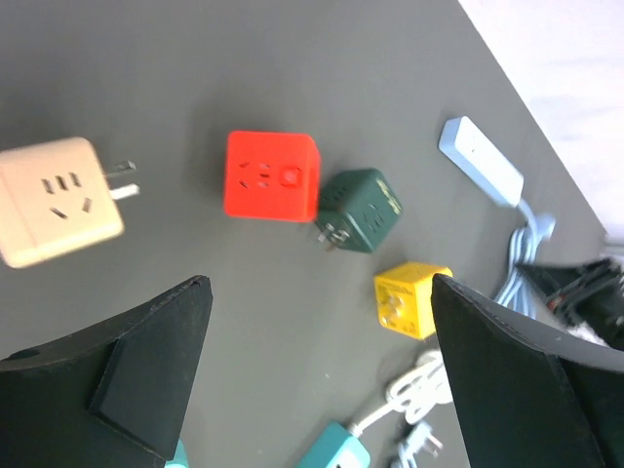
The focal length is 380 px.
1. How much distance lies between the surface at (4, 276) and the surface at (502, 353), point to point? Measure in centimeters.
27.5 cm
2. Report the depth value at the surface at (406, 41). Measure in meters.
0.424 m
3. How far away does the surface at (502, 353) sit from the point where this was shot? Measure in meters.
0.089 m
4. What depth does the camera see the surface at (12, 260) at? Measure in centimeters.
18.9 cm
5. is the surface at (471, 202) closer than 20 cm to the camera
no
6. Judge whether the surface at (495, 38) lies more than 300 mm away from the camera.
yes
